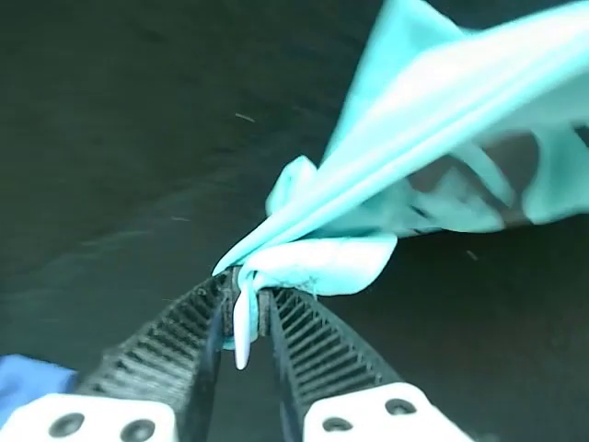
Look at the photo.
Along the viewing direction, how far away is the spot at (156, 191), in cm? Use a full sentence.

The spot at (156, 191) is at a depth of 22.2 centimetres.

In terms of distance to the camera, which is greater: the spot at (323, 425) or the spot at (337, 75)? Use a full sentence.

Of the spot at (323, 425) and the spot at (337, 75), the more distant from the viewpoint is the spot at (337, 75).

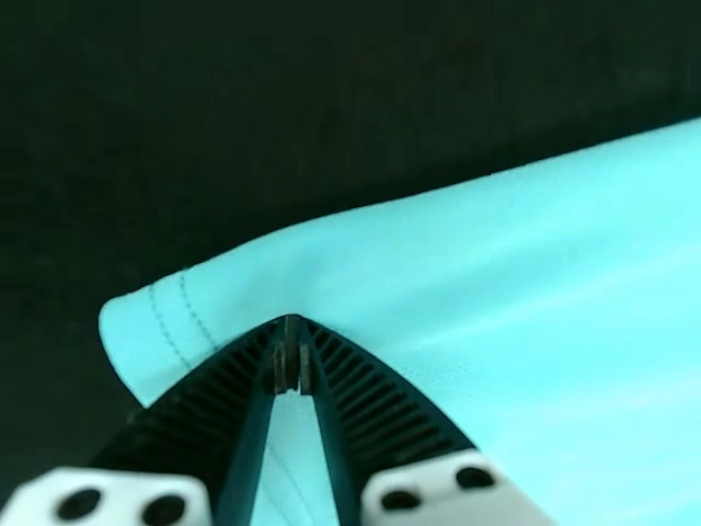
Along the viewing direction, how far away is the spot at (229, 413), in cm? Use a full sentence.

The spot at (229, 413) is at a depth of 9.2 centimetres.

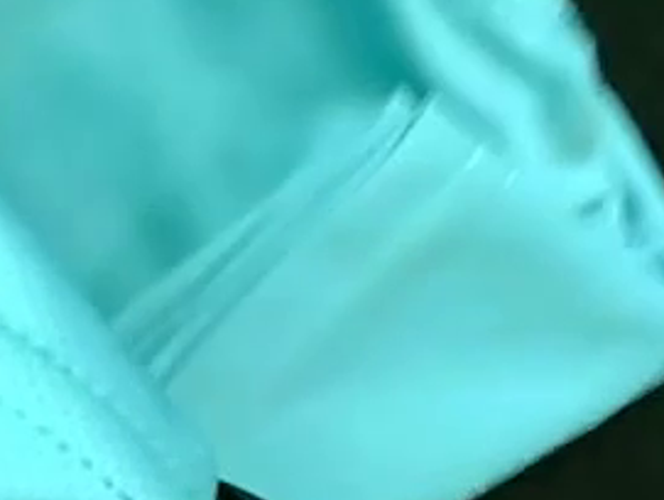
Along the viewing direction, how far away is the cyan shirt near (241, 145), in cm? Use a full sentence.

The cyan shirt near (241, 145) is at a depth of 17.8 centimetres.

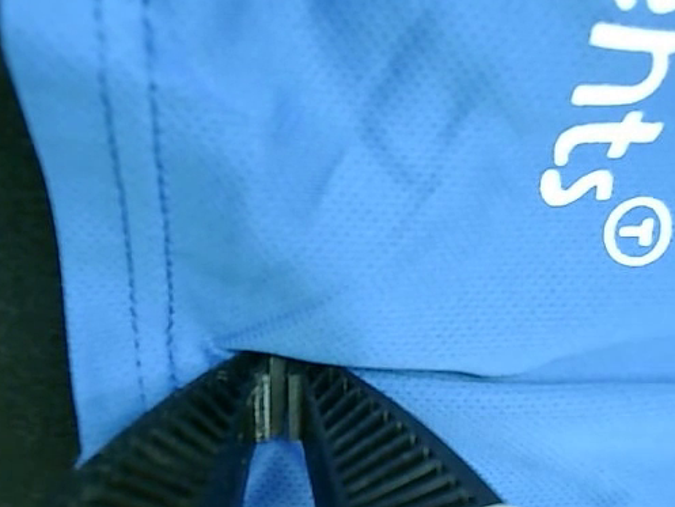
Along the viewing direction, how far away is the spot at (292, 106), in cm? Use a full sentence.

The spot at (292, 106) is at a depth of 9.9 centimetres.

